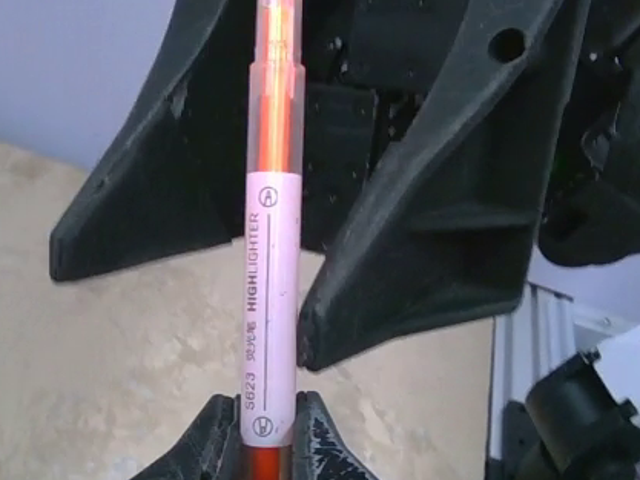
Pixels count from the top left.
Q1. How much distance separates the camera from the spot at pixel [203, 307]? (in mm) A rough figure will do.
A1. 646

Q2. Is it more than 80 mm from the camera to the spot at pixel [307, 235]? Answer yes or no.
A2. Yes

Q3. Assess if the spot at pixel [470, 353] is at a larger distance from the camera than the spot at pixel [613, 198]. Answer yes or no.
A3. Yes

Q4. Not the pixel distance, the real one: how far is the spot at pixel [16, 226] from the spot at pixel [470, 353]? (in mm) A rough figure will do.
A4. 487

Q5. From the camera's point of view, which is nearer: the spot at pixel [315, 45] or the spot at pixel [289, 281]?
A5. spot at pixel [289, 281]

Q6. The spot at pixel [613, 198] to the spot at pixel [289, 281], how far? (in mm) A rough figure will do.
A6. 201

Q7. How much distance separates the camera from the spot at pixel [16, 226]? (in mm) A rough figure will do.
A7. 676

